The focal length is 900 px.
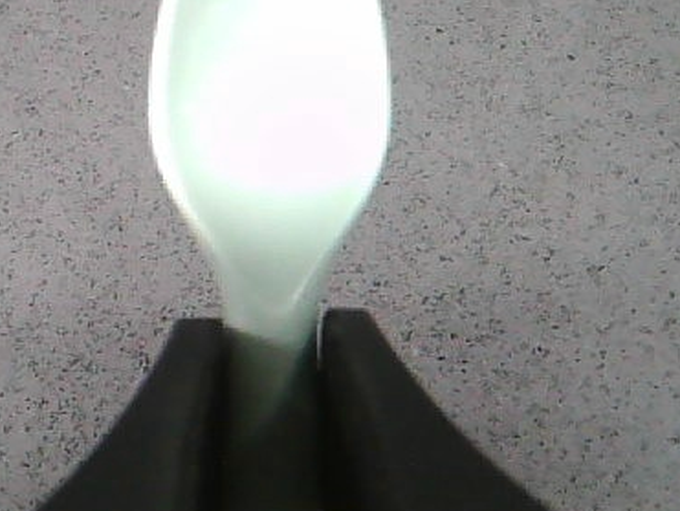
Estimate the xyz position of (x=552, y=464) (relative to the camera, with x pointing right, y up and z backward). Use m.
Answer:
(0.083, -0.081, -0.380)

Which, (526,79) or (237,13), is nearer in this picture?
(237,13)

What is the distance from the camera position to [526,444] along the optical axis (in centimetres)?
38.2

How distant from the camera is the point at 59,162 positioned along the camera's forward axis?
1.346 feet

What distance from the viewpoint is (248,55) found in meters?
0.118

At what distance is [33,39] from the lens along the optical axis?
0.431 metres

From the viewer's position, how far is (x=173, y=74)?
11.9 cm

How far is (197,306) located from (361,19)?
285 millimetres

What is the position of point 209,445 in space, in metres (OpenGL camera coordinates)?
(-0.013, -0.019, -0.094)

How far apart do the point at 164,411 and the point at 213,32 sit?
52mm

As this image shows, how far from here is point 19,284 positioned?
1.280ft

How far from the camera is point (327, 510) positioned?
4.51 inches

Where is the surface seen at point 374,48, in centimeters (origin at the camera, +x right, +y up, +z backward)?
(0.5, 2.8, -12.1)

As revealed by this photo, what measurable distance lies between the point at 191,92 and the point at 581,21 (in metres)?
0.374

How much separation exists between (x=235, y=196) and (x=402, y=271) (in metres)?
0.287

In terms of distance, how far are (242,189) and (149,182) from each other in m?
0.300

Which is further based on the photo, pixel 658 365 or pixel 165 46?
pixel 658 365

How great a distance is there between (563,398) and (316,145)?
294mm

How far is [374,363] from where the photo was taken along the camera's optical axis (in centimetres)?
10.4

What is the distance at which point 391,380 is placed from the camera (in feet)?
0.337

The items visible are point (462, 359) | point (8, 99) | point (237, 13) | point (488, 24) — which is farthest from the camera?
point (488, 24)

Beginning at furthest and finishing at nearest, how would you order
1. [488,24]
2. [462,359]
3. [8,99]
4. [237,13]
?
1. [488,24]
2. [8,99]
3. [462,359]
4. [237,13]
